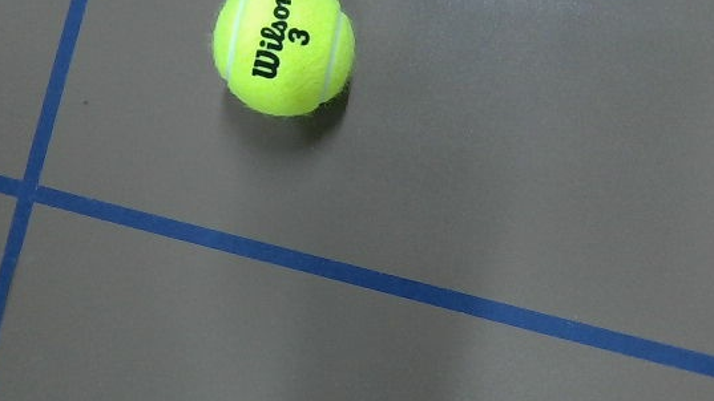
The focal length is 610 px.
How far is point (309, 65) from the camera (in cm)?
28.1
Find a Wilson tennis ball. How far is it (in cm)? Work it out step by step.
Pixel: (282, 32)
Edge pixels: (226, 81), (340, 8)
Size in the image = √((340 - 226)² + (81 - 8)²) = 135 px
Real size ≈ 6.4 cm
Distance from the camera = focal length · real size / size in the image = 610 · 6.4 / 135 = 28.9 cm
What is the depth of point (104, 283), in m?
0.345
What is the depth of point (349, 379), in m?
0.325
